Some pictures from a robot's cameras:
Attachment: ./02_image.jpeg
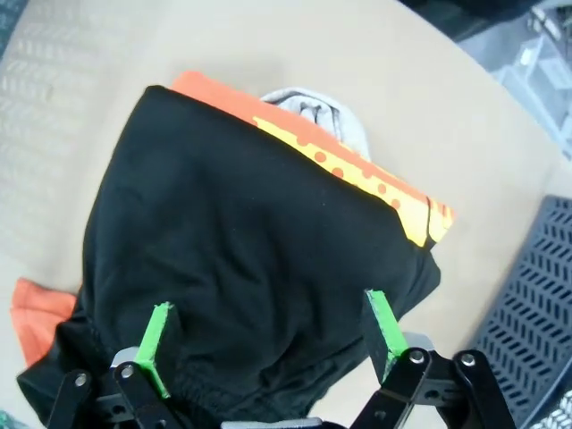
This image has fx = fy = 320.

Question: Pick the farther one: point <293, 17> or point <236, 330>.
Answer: point <293, 17>

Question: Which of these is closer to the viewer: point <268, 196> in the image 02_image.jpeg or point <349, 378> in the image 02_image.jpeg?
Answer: point <268, 196> in the image 02_image.jpeg

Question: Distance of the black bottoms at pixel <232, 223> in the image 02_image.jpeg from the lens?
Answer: roughly 5.4 inches

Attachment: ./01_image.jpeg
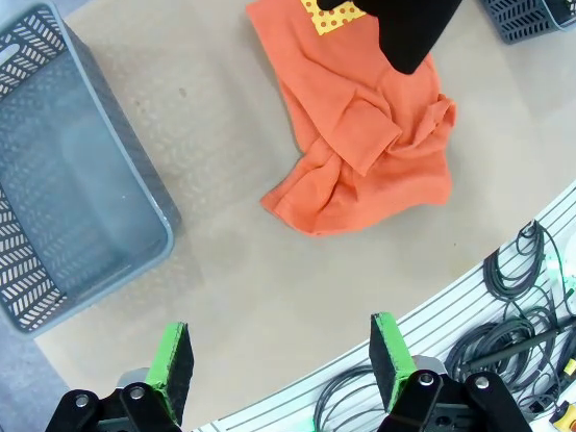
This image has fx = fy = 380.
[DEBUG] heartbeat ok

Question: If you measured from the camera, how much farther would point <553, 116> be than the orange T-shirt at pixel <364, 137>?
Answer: roughly 4.4 inches

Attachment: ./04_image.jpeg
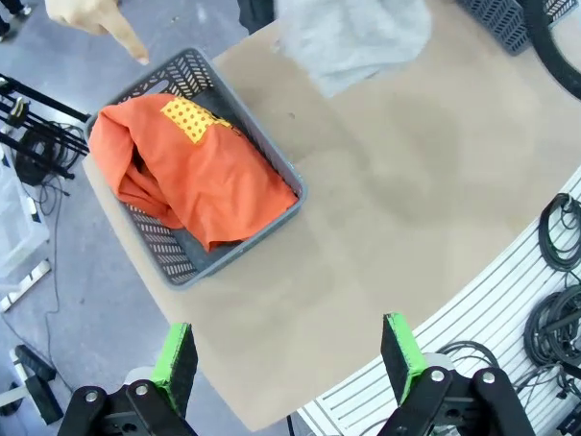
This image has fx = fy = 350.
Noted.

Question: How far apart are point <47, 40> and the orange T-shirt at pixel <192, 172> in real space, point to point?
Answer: roughly 86.0 inches

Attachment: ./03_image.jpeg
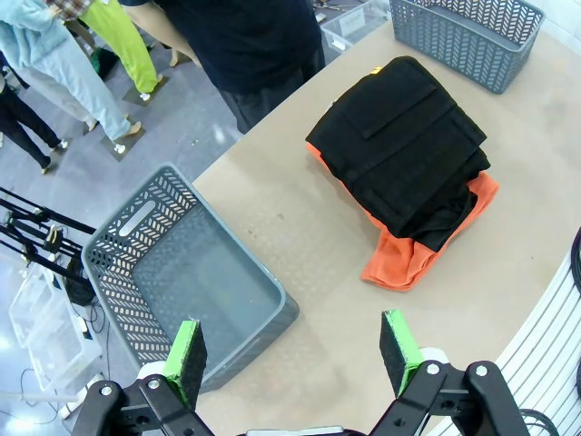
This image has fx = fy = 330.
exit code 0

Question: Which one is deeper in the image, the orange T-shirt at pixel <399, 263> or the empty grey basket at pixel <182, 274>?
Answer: the empty grey basket

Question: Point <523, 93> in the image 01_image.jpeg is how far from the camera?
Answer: roughly 19.6 inches

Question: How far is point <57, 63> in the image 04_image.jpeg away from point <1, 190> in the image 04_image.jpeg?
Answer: roughly 33.1 inches

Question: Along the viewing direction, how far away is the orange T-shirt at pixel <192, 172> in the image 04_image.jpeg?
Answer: roughly 19.1 inches

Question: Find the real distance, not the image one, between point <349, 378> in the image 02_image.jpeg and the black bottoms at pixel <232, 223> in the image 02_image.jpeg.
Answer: roughly 9.3 inches

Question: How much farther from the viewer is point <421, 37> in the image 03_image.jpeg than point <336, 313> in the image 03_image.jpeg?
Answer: roughly 4.3 inches

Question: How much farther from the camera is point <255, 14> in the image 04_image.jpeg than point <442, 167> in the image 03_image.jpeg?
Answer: 18.6 inches

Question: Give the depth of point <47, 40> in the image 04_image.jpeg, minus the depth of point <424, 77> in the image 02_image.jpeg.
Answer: 56.7 inches

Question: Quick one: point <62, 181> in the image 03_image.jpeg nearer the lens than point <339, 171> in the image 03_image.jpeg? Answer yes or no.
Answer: no

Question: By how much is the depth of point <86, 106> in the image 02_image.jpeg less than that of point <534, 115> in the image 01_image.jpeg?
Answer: 11.8 inches

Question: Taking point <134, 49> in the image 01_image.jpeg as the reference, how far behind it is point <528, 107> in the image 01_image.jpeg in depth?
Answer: roughly 3.4 inches

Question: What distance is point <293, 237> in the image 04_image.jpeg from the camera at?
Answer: roughly 21.8 inches

